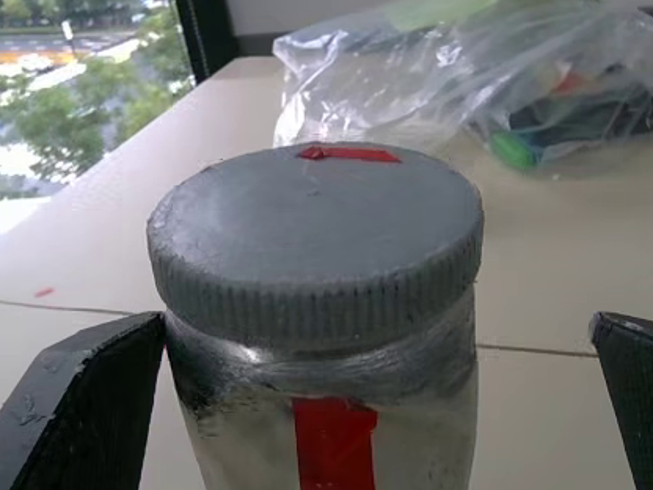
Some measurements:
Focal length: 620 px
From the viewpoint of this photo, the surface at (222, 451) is 0.082 m away.
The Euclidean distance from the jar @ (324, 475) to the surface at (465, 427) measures 0.024 m.
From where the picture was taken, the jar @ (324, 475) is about 0.078 m away.
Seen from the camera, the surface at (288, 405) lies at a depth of 0.074 m.
